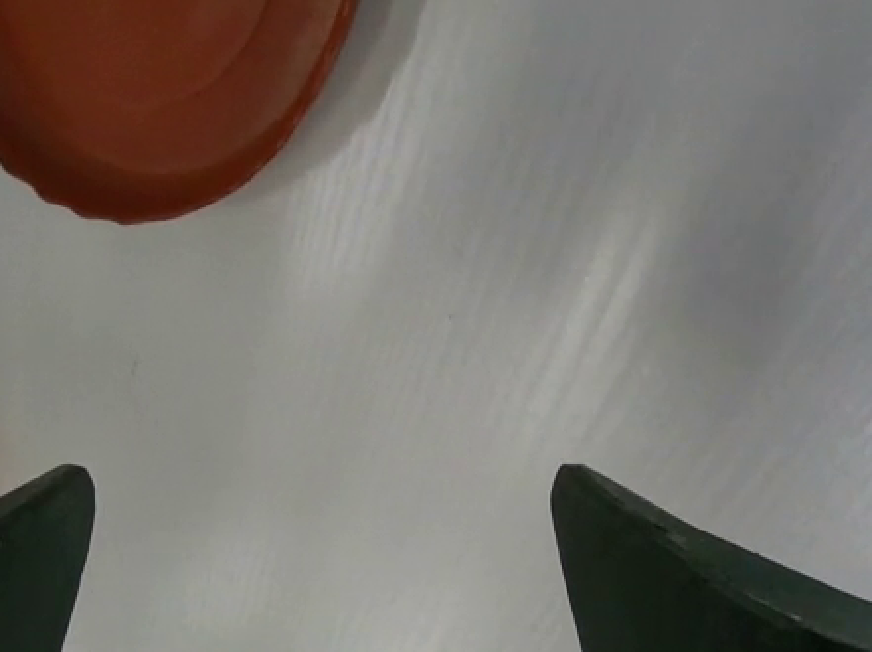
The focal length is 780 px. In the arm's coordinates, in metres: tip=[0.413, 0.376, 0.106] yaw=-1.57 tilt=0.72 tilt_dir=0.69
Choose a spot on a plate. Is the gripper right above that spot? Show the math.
Plate: pixel (135, 42)
Where the gripper would land: (465, 359)
Error right in the picture ~ -0.110 m
Error up in the picture ~ 0.085 m
Picture right, in the arm's axes = (cos(yaw), sin(yaw)) = (cos(-1.57), sin(-1.57)) = (0.001, -1.000)
Picture up, in the arm's axes = (-sin(yaw), cos(yaw)) = (1.000, 0.001)
Move = error right * picture right + error up * picture up = -0.110 * (0.001, -1.000) + 0.085 * (1.000, 0.001) = (0.085, 0.110) m
Target = tip + move = (0.413, 0.376) + (0.085, 0.110) = (0.498, 0.486) m
Length of the move = sqrt(0.085**2 + 0.110**2) = 0.139 m
Lined up (within 0.02 m)? 0.139 >= 0.02, so no
